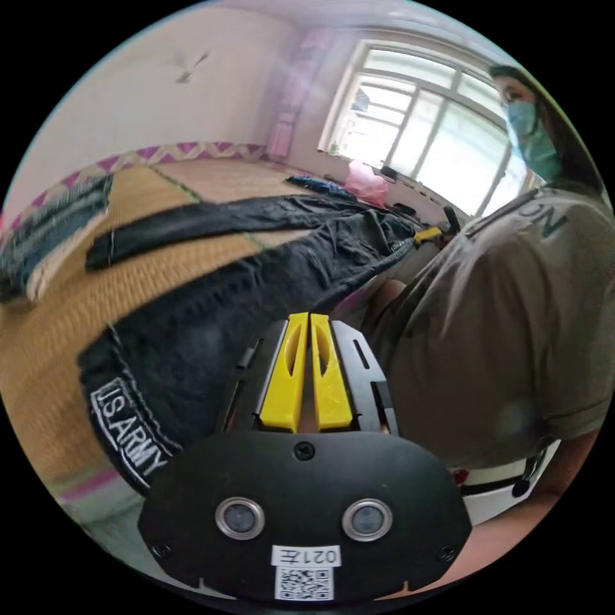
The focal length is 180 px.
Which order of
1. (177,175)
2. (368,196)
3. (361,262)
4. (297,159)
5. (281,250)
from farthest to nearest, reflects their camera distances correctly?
(297,159)
(368,196)
(177,175)
(361,262)
(281,250)

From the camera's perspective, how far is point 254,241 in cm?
38.5

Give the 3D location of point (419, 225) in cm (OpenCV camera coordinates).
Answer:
(104.3, -82.4, 139.9)

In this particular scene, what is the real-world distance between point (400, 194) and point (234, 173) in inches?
63.46

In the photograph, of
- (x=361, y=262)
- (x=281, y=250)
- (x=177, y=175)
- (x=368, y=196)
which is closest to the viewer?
(x=281, y=250)

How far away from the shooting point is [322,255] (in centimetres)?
42.0

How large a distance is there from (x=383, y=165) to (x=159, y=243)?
7.311ft

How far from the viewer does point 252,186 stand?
726 millimetres

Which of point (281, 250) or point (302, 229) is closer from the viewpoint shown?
point (281, 250)

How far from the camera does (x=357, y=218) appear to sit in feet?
2.237

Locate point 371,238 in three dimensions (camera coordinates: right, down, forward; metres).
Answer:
(0.251, -0.300, 0.664)

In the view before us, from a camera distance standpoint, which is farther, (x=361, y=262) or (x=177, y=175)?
(x=177, y=175)

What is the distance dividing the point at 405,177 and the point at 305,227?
5.894 ft

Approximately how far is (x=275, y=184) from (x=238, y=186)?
0.257 metres

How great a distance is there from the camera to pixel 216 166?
3.371ft

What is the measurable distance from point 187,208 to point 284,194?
0.480m

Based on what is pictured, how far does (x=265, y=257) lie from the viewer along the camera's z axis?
334 mm

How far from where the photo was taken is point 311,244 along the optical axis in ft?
1.443

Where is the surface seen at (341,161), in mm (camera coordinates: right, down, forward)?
(379, -1776, 1646)

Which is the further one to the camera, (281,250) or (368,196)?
(368,196)

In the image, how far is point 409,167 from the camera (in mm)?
1395

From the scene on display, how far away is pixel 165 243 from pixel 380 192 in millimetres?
1706

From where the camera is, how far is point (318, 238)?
0.481m
